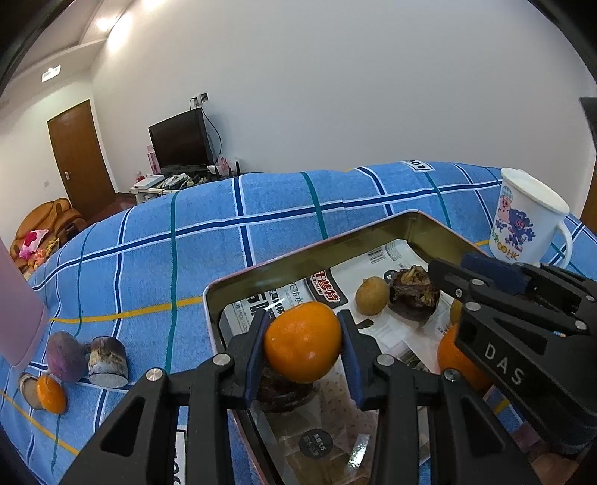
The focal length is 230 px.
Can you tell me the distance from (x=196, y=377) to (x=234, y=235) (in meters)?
0.171

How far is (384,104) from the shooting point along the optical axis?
2.814 feet

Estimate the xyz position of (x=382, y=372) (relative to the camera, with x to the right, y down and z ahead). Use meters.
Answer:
(0.029, 0.041, 0.070)

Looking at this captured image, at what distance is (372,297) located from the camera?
0.157m

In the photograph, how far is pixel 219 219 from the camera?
8.86 inches

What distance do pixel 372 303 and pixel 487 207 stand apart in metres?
0.245

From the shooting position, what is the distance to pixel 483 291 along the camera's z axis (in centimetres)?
8.0

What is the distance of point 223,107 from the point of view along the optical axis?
4.160ft

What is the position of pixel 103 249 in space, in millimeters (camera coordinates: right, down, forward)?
(-244, -10, 207)

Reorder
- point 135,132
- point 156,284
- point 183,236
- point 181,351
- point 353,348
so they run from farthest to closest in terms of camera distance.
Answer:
point 135,132
point 183,236
point 156,284
point 181,351
point 353,348

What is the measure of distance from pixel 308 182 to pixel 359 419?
0.727 ft

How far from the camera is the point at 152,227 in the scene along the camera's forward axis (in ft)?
0.722

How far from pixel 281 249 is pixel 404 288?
120mm

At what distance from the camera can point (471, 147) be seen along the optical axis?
75.1cm

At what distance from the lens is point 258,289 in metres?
0.172

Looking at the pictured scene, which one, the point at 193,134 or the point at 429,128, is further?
the point at 193,134

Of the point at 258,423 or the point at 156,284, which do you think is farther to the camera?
the point at 156,284

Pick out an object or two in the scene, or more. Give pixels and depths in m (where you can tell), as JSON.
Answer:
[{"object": "metal tray", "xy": [299, 257], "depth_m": 0.170}, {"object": "small orange", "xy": [51, 394]}, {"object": "purple fruit", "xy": [65, 356]}]
